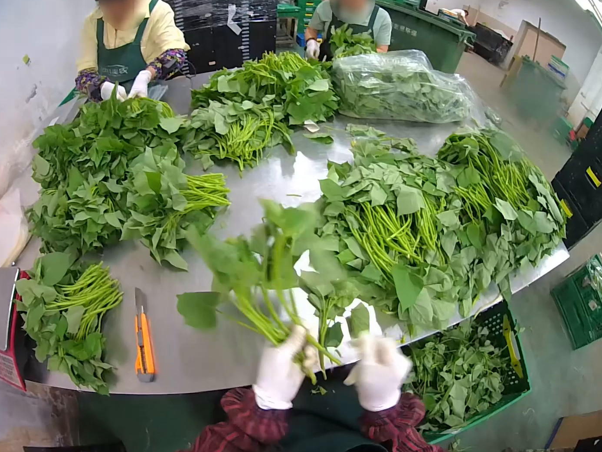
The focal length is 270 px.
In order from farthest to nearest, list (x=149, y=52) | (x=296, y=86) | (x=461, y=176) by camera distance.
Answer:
(x=149, y=52)
(x=296, y=86)
(x=461, y=176)

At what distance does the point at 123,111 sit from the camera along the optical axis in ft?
1.838

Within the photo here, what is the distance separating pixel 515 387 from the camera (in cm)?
61.0

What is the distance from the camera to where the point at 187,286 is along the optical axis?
0.517 m

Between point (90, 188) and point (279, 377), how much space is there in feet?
2.074

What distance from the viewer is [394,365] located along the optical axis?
29.1cm

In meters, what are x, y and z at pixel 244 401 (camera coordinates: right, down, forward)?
(-0.082, 0.244, 0.308)

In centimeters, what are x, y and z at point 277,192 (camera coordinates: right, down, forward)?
(-6.3, -9.0, 70.3)

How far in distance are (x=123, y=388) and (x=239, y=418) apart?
1.034ft

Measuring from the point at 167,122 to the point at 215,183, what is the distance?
0.288 m

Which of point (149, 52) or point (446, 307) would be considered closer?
point (446, 307)

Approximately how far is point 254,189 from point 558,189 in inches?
66.80

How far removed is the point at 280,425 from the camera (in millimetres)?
302

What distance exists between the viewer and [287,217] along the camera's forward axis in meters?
0.359

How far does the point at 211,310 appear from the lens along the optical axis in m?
0.350

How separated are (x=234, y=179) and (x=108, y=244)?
0.395m

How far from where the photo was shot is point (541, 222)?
431mm

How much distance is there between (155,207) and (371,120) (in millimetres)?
794

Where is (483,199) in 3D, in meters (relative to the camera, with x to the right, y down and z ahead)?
(0.407, -0.063, 0.492)

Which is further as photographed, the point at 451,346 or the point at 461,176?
the point at 451,346

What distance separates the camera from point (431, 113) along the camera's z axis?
88.1 cm

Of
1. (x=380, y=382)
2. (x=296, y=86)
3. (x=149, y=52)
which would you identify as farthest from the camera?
(x=149, y=52)

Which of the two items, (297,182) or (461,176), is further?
(297,182)
